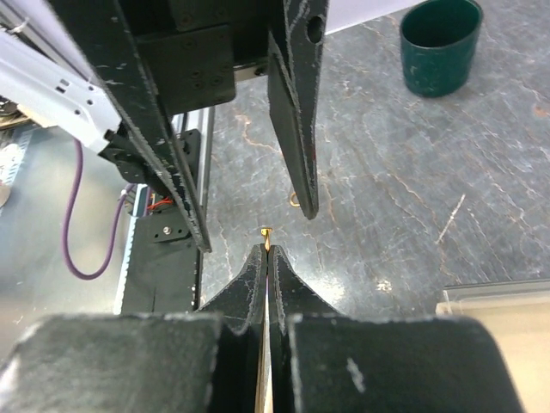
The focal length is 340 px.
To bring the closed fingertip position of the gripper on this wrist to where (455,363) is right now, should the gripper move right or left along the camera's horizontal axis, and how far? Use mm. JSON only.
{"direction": "right", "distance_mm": 19}

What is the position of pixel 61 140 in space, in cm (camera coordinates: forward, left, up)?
(71.8, 45.7, 14.4)

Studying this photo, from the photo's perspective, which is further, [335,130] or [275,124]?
[335,130]

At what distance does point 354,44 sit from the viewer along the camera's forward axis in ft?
1.780

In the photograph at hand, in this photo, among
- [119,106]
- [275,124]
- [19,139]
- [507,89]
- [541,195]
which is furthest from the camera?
[19,139]

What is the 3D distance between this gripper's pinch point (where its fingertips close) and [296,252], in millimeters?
270

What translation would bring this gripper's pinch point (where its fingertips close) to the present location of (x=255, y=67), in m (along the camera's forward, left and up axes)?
(0.019, 0.007, 0.091)

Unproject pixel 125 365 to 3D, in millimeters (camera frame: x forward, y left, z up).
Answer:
(32, 14, -15)

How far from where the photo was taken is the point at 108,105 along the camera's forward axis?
39.1cm

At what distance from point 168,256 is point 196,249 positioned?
0.044 m

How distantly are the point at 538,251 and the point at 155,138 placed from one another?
14.62 inches

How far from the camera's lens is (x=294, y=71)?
0.433ft

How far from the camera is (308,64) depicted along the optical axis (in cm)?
13.2

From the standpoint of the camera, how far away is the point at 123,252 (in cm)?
51.4

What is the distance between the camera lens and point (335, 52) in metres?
0.549

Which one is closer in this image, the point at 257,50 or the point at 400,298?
the point at 257,50

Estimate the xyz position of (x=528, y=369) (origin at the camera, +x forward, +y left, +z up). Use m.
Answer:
(0.258, -0.197, -0.126)

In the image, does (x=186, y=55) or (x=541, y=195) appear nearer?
(x=186, y=55)

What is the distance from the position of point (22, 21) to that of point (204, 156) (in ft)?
1.354

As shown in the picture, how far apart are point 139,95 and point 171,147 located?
0.073 feet

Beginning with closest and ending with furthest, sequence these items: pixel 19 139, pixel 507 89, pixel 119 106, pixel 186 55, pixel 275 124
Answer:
pixel 119 106
pixel 186 55
pixel 275 124
pixel 507 89
pixel 19 139

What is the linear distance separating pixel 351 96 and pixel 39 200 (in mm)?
608

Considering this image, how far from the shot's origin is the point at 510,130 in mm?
390

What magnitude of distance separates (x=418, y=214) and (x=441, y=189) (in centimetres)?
4.1

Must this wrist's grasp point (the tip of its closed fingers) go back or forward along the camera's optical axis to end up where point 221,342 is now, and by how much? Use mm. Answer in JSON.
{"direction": "back", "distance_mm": 112}

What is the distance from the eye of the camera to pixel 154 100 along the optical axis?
0.406ft

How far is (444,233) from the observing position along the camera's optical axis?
36.5 cm
